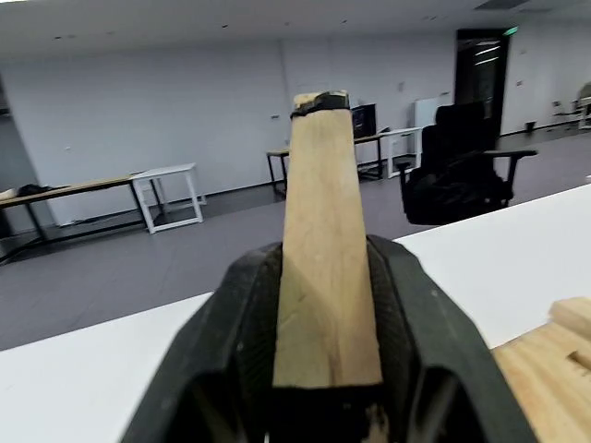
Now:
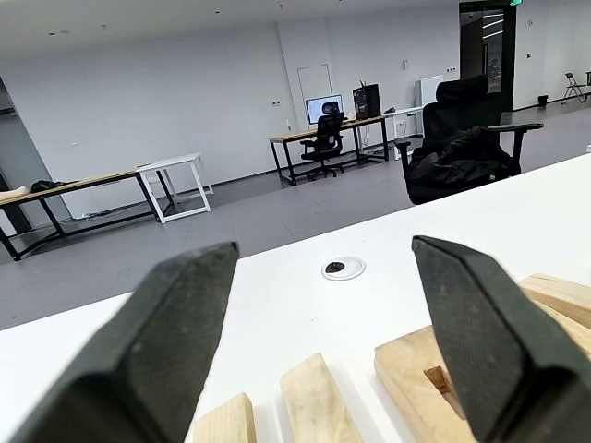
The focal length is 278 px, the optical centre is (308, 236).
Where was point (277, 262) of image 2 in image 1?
hidden
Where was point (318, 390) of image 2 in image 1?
hidden
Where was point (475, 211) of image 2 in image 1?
[486, 238]
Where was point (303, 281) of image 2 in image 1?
hidden
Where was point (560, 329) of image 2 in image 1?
on the gripper
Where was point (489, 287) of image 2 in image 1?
on the gripper
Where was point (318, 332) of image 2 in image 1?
hidden
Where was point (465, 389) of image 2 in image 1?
on the gripper
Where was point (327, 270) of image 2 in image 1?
hidden
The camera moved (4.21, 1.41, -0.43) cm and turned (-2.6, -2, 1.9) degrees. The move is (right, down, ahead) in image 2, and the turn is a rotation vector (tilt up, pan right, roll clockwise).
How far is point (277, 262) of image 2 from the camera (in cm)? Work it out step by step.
In image 1: hidden, so can't triangulate
Estimated depth ≈ 43.2 cm
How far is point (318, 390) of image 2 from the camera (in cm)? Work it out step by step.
In image 1: hidden, so can't triangulate
Estimated depth ≈ 20.3 cm
